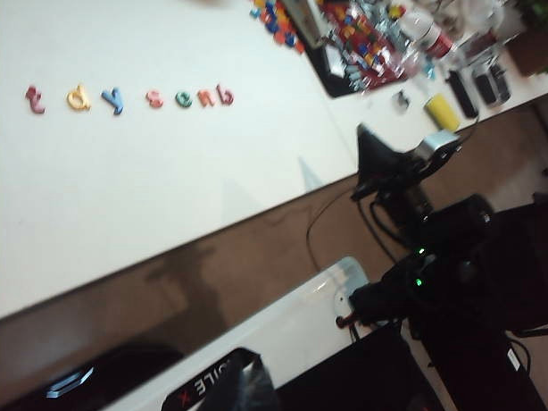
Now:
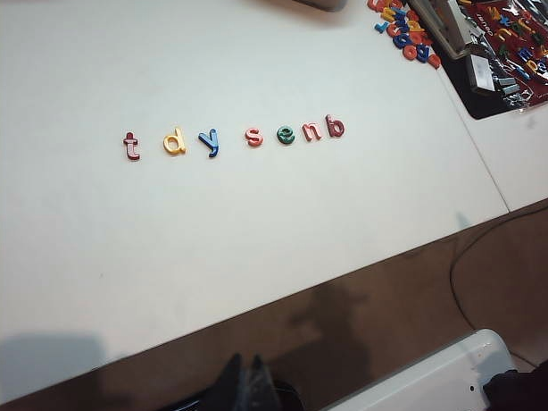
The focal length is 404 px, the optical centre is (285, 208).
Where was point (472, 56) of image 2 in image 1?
[326, 47]
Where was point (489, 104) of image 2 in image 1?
[340, 87]
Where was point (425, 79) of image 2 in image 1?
[292, 61]
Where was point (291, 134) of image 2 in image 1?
[188, 99]
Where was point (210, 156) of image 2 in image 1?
[113, 114]
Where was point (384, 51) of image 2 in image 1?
[259, 35]
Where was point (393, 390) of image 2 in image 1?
[281, 306]
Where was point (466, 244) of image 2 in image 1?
[318, 212]
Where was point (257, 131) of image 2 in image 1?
[158, 94]
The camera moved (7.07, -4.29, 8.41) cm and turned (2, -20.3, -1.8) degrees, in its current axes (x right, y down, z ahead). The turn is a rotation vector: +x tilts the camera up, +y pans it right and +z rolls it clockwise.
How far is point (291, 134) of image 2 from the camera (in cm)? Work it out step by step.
Match in image 1: (188, 99)
Lens distortion: small
With the camera's turn undone = (188, 99) rotated by (-2, 20.3, 1.8) degrees = (337, 115)
Disparity in x = 337 - 291 = 46 px
Pixels from centre = 337 - 285 = 52 px
Depth = (focal length * move right - pixels from centre * move ahead) / disparity = (404 * 7.07 - 52 * 8.41) / 46 = (2856.28 - 437.32) / 46 = 2418.96 / 46 = 52.6 cm
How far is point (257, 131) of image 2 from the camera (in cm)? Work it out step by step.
Match in image 1: (158, 94)
Lens distortion: small
With the camera's turn undone = (158, 94) rotated by (-2, 20.3, 1.8) degrees = (309, 112)
Disparity in x = 309 - 257 = 52 px
Pixels from centre = 309 - 285 = 24 px
Depth = (focal length * move right - pixels from centre * move ahead) / disparity = (404 * 7.07 - 24 * 8.41) / 52 = (2856.28 - 201.84) / 52 = 2654.44 / 52 = 51.0 cm
